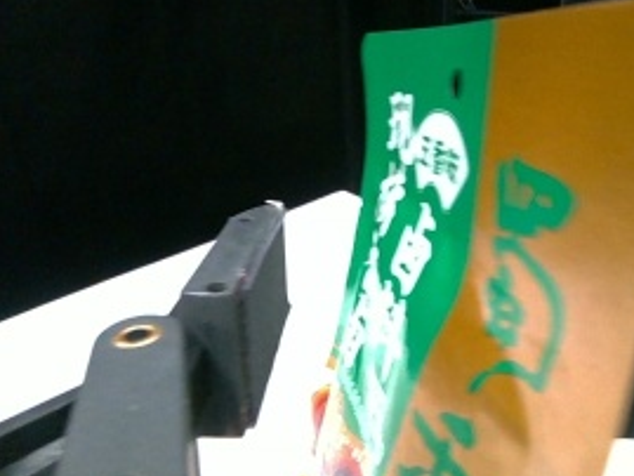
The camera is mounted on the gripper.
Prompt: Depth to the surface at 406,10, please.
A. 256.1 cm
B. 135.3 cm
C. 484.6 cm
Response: B.

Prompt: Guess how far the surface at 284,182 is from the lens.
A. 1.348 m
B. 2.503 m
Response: A.

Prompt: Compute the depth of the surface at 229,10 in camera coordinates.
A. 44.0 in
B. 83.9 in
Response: A.

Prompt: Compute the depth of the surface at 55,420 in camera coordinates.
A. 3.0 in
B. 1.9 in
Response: A.

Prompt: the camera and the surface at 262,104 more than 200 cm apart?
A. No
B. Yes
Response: A.

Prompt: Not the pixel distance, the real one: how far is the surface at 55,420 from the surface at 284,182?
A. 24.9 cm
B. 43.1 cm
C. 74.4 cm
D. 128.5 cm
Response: D.

